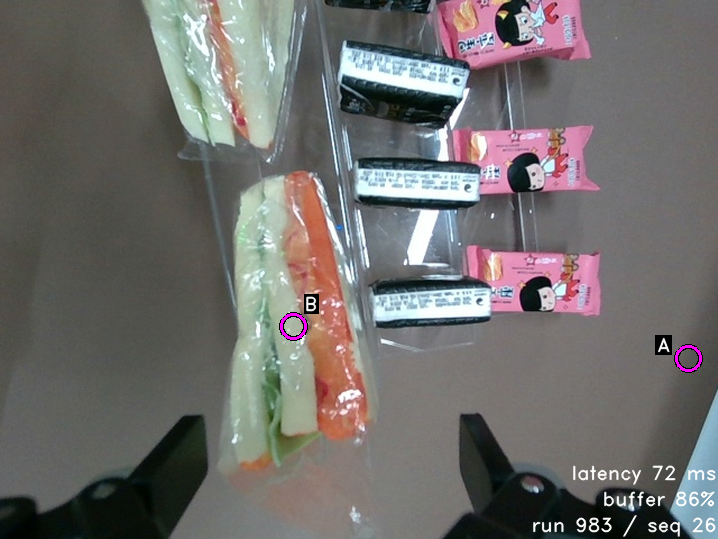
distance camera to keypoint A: 44 centimeters
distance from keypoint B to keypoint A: 45 centimeters
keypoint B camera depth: 18 centimeters
